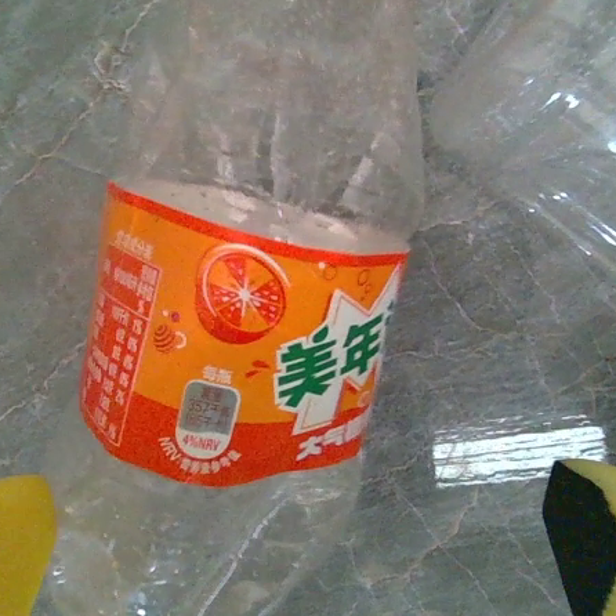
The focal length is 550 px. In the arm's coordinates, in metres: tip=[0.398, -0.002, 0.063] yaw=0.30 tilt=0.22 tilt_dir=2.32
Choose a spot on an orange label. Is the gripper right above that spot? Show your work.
Orange label: at (249, 340)
Where the gripper would land: (297, 483)
Error right in the image ≈ -0.005 m
Error up in the image ≈ 0.030 m
Image right, in the arm's axes = (cos(yaw), sin(yaw)) = (cos(0.30), sin(0.30)) = (0.955, 0.296)
Image up, in the arm's axes = (-sin(yaw), cos(yaw)) = (-0.296, 0.955)
Move = error right × image right + error up × image up = -0.005 × (0.955, 0.296) + 0.030 × (-0.296, 0.955) = (-0.014, 0.027) m
Target = tip + move = (0.398, -0.002) + (-0.014, 0.027) = (0.384, 0.025) m
Distance to move = √((-0.014)² + 0.027²) = 0.030 m
Lined up (within 0.02 m)? 0.030 ≥ 0.02, so no
